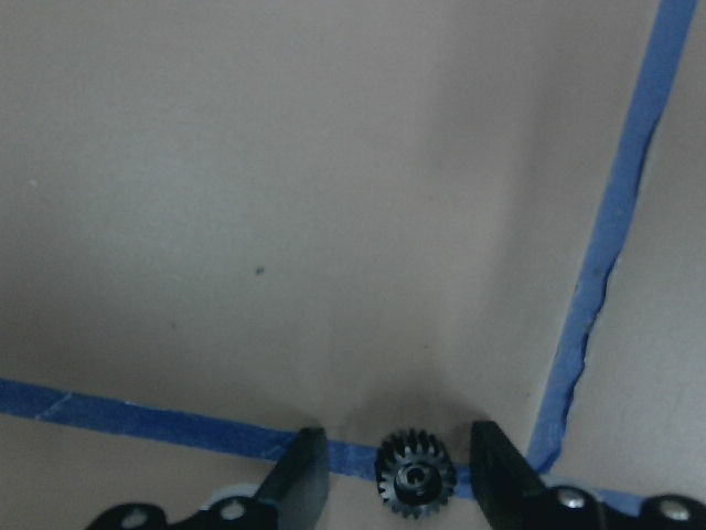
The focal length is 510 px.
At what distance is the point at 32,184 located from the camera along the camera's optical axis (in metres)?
0.135

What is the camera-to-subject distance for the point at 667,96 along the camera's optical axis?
0.459 feet

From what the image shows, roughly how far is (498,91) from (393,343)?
0.246ft

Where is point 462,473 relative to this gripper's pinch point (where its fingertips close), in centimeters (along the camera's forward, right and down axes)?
(-0.7, 1.9, 0.4)

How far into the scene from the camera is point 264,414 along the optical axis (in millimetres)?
147

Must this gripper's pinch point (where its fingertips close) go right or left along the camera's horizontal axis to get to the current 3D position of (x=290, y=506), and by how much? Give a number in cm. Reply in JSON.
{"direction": "left", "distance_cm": 2.7}

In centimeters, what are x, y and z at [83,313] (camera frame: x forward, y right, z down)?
(14.0, -7.5, 1.3)

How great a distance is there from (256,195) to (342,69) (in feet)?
0.133

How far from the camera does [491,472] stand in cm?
12.8

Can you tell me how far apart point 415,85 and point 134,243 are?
0.087 metres

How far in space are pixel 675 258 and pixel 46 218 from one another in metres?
0.175

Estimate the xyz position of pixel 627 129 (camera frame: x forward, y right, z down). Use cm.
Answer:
(14.1, 7.5, -3.8)

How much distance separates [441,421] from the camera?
0.150 metres

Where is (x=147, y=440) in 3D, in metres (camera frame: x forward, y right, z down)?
(0.146, -0.060, 0.049)

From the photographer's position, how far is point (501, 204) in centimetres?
14.2

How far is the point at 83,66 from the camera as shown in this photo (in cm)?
13.1

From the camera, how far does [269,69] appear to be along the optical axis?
13.4 centimetres

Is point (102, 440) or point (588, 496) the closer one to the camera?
point (588, 496)

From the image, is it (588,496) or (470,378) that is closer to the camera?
(588,496)

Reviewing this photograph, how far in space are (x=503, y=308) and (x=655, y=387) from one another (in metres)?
0.053

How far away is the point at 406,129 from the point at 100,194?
0.083m

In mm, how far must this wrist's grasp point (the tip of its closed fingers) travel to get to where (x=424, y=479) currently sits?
35

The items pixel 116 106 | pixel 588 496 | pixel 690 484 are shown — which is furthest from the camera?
pixel 690 484

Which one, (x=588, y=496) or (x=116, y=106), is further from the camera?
(x=116, y=106)

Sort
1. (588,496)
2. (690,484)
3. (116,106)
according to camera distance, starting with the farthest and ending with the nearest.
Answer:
(690,484)
(116,106)
(588,496)

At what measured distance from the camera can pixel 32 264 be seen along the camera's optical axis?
138 millimetres
